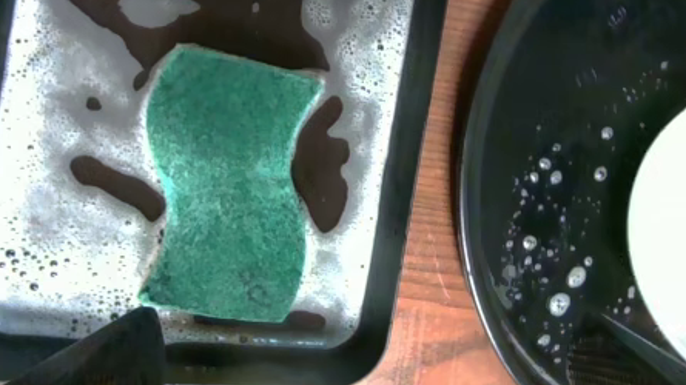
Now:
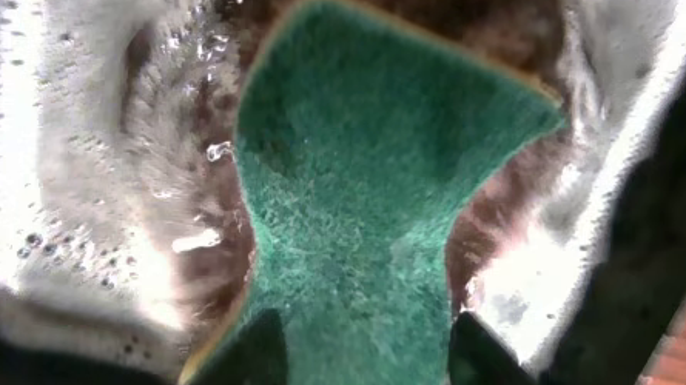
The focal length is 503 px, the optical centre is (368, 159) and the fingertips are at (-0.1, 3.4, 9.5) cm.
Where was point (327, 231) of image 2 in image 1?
[208, 172]
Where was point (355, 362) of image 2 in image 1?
[239, 248]
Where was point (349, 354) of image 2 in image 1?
[235, 244]
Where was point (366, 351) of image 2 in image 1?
[244, 240]
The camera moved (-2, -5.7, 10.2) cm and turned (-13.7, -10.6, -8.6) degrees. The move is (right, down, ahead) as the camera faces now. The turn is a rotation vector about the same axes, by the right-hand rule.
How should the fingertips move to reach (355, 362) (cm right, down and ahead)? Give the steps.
Match in image 1: (239, 248)
Lens distortion: small
With the camera's turn undone = (239, 248) rotated by (13.7, 10.6, 8.6) degrees = (333, 113)
Parallax in y = 113 - 362 = -249 px
Pixels from centre = 113 - 159 = -46 px
Depth = (focal length * move down - pixels from centre * move ahead) / parallax = (503 * (-5.7) - (-46) * 10.2) / (-249) = (-2867.1 - (-469.2)) / (-249) = -2397.9 / (-249) = 9.6 cm
Right of the camera = (x - centre x) * depth / focal length = (355 - 368) * 9.6 / 503 = -0.2 cm
Down from the camera = (y - centre y) * depth / focal length = (362 - 159) * 9.6 / 503 = 3.9 cm
Offset = (right, down, depth) - fingertips = (-0.2, 3.9, 9.6) - (-0.1, 3.4, 9.5) = (-0.1, 0.5, 0.1) cm
Between the fingers? yes
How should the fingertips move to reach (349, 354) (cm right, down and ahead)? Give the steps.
Match in image 1: (235, 244)
Lens distortion: small
With the camera's turn undone = (235, 244) rotated by (13.7, 10.6, 8.6) degrees = (330, 109)
Parallax in y = 109 - 354 = -245 px
Pixels from centre = 109 - 159 = -50 px
Depth = (focal length * move down - pixels from centre * move ahead) / parallax = (503 * (-5.7) - (-50) * 10.2) / (-245) = (-2867.1 - (-510)) / (-245) = -2357.1 / (-245) = 9.6 cm
Right of the camera = (x - centre x) * depth / focal length = (349 - 368) * 9.6 / 503 = -0.4 cm
Down from the camera = (y - centre y) * depth / focal length = (354 - 159) * 9.6 / 503 = 3.7 cm
Offset = (right, down, depth) - fingertips = (-0.4, 3.7, 9.6) - (-0.1, 3.4, 9.5) = (-0.3, 0.3, 0.1) cm
Between the fingers? yes
